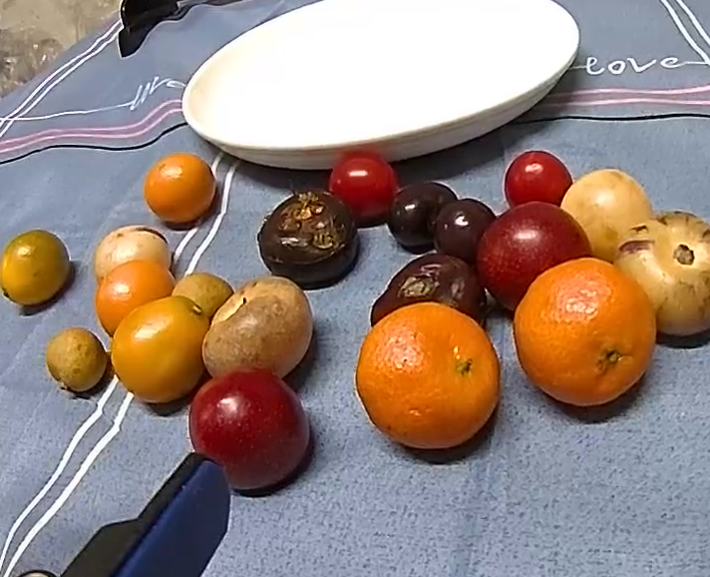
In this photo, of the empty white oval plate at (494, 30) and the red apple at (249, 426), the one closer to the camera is the red apple.
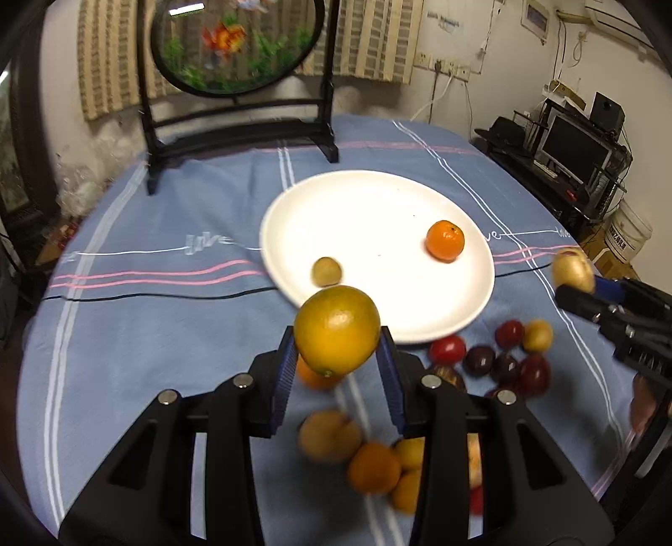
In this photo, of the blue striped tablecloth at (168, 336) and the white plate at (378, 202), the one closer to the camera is the blue striped tablecloth.
